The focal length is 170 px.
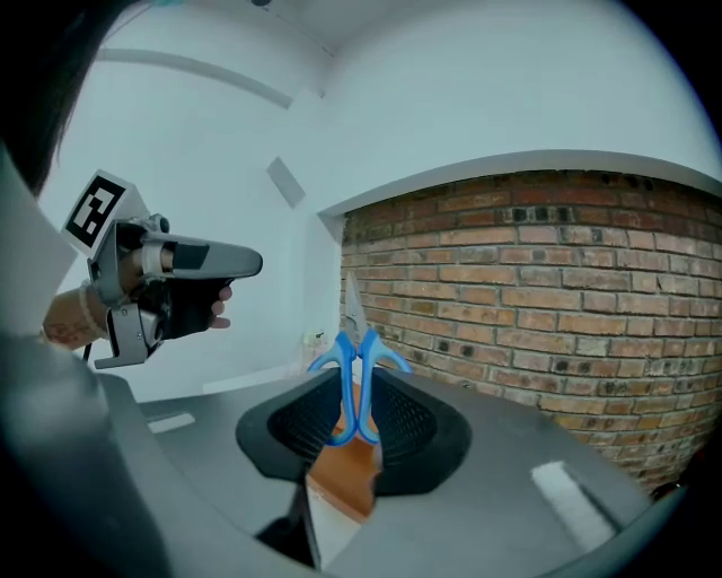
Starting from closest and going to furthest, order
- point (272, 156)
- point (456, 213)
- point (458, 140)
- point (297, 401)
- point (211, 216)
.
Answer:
point (297, 401), point (458, 140), point (456, 213), point (211, 216), point (272, 156)

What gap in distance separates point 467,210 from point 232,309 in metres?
0.87

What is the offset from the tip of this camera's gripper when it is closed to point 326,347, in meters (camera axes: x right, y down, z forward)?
(-0.109, 0.157, 0.448)

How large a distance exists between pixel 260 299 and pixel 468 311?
73.8cm

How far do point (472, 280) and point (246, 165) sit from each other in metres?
1.05

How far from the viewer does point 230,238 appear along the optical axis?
1.991ft

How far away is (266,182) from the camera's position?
68.9 cm

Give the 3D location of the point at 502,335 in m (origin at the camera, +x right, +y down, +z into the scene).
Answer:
(0.410, 0.145, 0.395)

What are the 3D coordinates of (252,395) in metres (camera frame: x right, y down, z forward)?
(-0.048, 0.049, 0.060)

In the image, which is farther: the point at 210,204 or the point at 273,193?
the point at 273,193

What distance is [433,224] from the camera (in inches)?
21.26

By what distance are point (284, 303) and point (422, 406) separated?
73.6 cm

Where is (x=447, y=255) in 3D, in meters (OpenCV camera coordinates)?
(0.283, -0.098, 0.513)

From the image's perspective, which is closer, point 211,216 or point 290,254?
point 211,216

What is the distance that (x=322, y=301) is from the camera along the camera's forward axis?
2.579ft

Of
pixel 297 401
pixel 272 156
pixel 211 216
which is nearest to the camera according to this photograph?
pixel 297 401

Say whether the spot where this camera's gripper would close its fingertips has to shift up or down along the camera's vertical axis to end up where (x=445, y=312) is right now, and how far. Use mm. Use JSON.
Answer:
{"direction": "down", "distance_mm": 33}

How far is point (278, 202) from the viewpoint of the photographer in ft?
2.43

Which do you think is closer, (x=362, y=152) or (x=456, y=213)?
(x=456, y=213)

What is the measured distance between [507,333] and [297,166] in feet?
3.32

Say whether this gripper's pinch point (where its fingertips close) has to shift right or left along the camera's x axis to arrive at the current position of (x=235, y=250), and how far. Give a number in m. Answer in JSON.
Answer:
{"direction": "left", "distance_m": 0.104}

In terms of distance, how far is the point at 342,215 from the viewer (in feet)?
2.73

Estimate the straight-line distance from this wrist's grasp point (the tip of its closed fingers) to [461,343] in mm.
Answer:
507

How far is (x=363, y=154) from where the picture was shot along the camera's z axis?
1.799 ft

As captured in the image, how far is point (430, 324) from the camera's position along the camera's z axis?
0.55 metres

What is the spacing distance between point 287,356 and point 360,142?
36.86 inches

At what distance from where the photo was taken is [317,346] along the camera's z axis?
534mm
